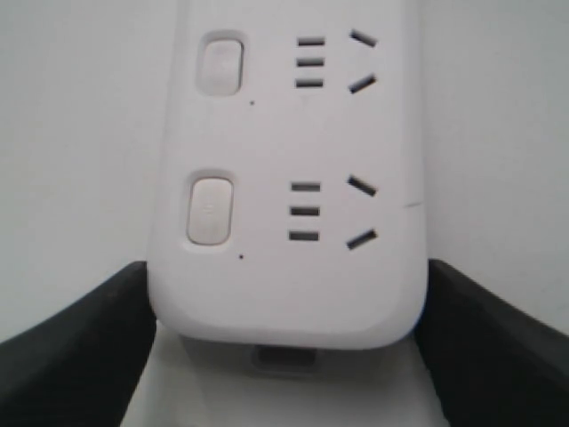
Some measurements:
Say how far the tool tip is from the power strip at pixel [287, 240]. Tell me briefly.
=> My estimate: 1.0 inches.
Give the two-axis move, ignoring depth, that centers the gripper on the switch at pixel [212, 193]. Answer in a sentence.
=> Adjust 0.8 inches to the left and 1.3 inches up.
